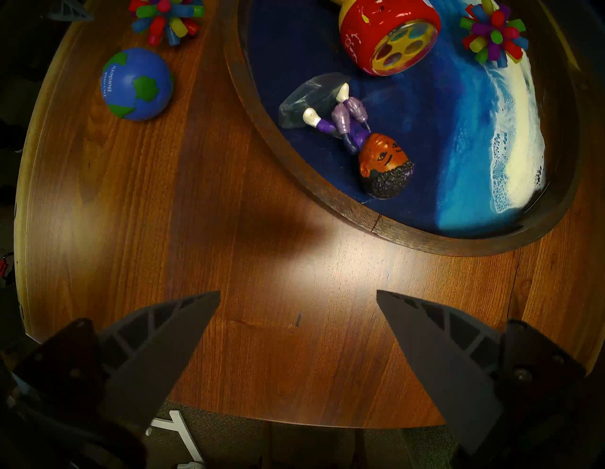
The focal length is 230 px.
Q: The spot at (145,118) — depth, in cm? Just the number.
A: 18.7
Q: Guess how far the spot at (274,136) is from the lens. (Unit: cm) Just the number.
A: 16.8
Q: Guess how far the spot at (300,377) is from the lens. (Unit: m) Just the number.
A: 0.233
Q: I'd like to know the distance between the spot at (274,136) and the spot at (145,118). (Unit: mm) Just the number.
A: 127
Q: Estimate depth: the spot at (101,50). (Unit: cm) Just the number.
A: 20.0
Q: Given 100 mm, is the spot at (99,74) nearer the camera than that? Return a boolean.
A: False
